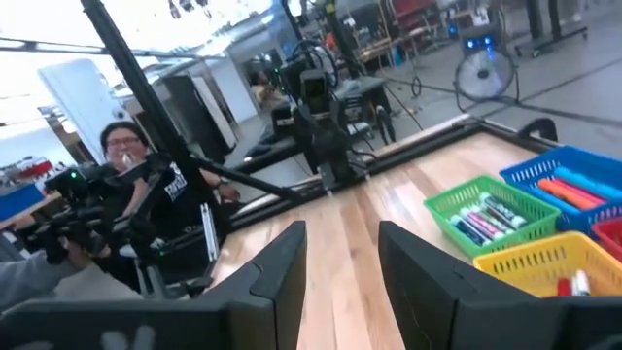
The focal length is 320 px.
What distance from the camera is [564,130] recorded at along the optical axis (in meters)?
2.326

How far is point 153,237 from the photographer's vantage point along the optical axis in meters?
0.907

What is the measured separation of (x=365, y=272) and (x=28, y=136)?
490.9cm

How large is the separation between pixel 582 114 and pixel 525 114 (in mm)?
461

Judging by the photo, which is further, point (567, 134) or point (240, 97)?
point (240, 97)

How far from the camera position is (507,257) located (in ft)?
1.147

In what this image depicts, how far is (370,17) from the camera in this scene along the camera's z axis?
4233 mm

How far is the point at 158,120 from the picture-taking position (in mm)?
752

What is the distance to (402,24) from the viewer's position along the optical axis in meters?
4.302

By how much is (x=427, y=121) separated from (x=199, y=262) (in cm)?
318.5

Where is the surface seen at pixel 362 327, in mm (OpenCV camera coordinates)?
(66, 197, 412)

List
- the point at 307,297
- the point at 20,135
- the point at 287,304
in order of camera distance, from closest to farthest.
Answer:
the point at 287,304 → the point at 307,297 → the point at 20,135

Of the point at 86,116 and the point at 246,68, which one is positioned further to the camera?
the point at 246,68

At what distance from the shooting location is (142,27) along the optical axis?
389.0cm

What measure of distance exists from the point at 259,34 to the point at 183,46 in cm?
101.6

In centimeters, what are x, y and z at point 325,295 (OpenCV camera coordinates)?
(2.1, 18.6, 49.6)

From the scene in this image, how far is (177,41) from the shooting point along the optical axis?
406.6 centimetres
